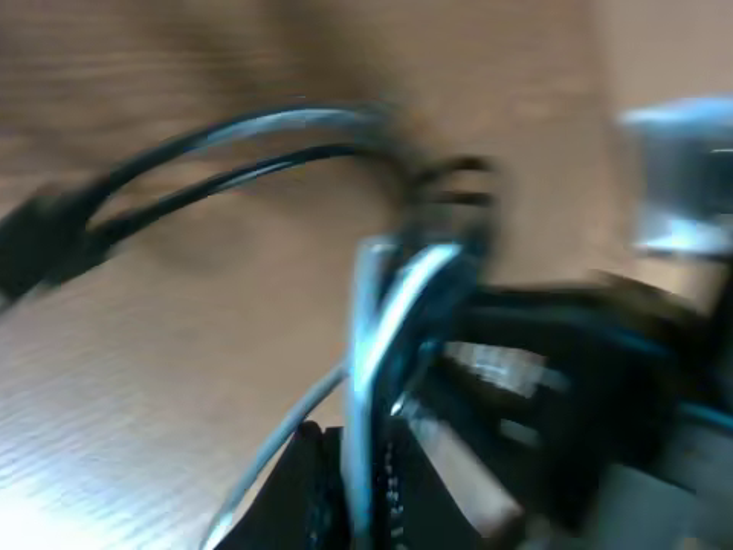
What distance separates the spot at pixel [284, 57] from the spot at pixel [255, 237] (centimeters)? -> 12.7 centimetres
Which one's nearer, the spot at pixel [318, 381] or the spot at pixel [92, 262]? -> the spot at pixel [92, 262]
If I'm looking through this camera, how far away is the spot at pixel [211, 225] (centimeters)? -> 29.6 centimetres
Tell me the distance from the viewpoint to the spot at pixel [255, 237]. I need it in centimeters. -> 31.7 centimetres
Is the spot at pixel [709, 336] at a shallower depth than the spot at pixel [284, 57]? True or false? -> true
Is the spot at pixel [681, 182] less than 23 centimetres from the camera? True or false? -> true
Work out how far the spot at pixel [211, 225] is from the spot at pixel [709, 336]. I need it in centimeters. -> 25.0 centimetres
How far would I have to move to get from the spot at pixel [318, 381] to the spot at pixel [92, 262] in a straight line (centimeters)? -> 16.7 centimetres
